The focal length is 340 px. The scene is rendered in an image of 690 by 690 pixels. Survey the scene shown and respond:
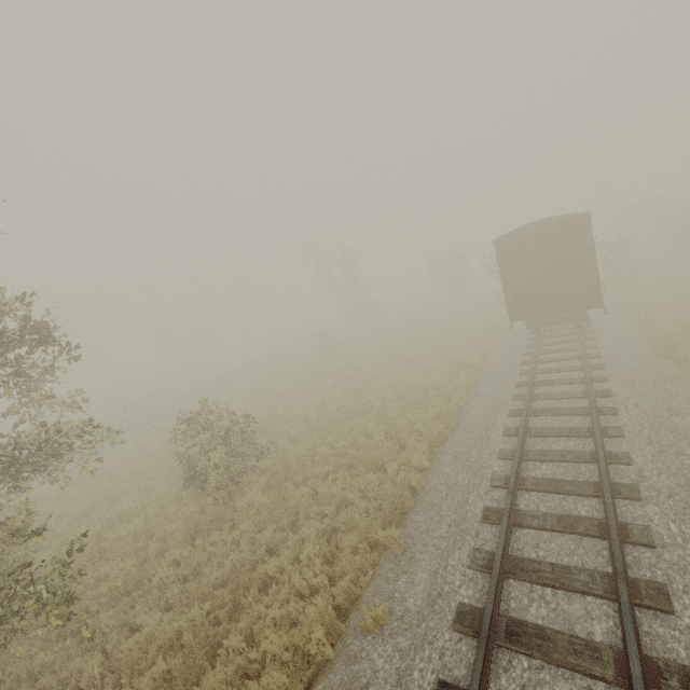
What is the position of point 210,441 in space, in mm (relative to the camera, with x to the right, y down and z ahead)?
(-4514, 3245, 11602)

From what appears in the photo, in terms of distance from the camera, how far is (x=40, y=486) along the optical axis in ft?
57.1

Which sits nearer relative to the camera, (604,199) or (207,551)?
(207,551)

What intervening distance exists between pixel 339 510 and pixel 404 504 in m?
2.18

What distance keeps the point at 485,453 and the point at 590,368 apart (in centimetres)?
550

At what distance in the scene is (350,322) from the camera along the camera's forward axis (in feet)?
112

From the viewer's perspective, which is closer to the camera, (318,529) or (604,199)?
(318,529)

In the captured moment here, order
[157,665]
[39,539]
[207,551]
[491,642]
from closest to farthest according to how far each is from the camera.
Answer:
[491,642]
[39,539]
[157,665]
[207,551]

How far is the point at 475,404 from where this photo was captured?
11.5 metres

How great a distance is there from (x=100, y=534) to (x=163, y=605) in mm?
5491

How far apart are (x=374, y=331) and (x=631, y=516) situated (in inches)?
1022

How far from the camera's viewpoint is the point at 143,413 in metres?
26.0

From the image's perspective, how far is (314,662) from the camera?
5477 mm

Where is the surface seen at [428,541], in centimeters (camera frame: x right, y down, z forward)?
(160, 377, 661)

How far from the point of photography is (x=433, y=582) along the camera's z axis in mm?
5734

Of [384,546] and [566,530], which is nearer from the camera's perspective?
[566,530]

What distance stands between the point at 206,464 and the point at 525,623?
890cm

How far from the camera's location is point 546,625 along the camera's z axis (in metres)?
4.54

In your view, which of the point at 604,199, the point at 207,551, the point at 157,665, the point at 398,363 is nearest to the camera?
the point at 157,665
